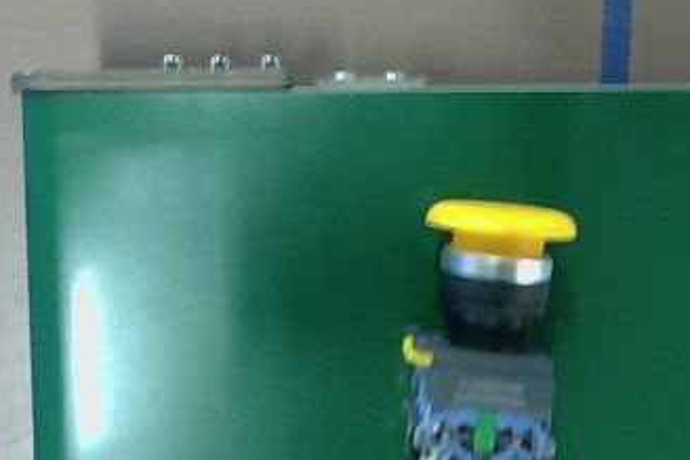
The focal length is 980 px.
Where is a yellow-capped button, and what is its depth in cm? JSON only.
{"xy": [489, 227], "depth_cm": 27.9}
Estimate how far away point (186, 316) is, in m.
0.287
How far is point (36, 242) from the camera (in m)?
0.286
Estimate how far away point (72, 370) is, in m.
0.289
